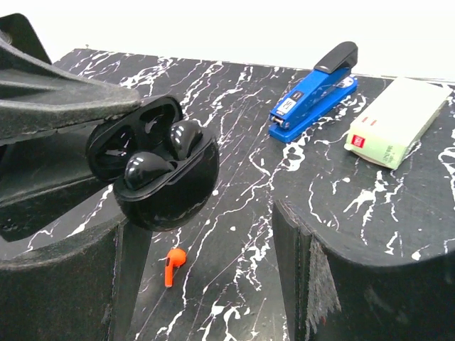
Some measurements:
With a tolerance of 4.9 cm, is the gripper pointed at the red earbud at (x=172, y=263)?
No
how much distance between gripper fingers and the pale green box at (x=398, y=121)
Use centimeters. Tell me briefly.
The fingertips are 22.6 cm from the pale green box at (x=398, y=121).
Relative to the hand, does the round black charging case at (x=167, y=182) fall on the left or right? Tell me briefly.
Easy: left.
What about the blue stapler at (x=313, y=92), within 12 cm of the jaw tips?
No
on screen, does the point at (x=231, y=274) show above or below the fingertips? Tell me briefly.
The point at (x=231, y=274) appears below the fingertips in the shot.
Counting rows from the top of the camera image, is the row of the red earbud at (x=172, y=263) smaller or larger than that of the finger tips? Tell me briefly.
The row number is larger for the red earbud at (x=172, y=263).
